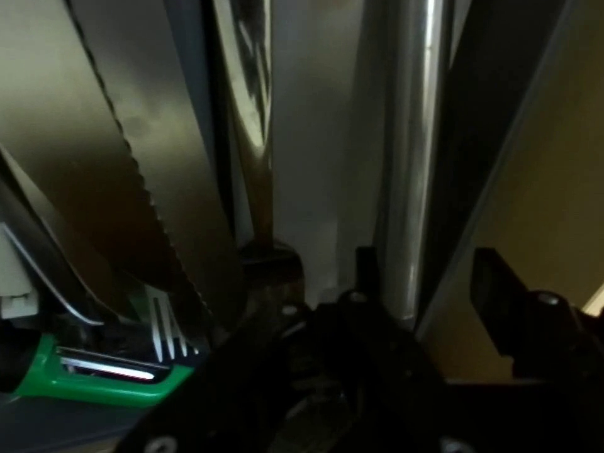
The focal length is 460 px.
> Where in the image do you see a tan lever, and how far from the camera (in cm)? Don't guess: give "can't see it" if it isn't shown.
can't see it
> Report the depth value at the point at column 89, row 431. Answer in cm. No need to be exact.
24 centimetres
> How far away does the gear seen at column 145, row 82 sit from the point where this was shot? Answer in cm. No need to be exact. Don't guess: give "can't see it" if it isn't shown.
can't see it
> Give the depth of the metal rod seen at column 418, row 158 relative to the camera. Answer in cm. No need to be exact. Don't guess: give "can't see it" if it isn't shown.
17 centimetres
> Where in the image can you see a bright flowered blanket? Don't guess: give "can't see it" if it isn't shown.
can't see it
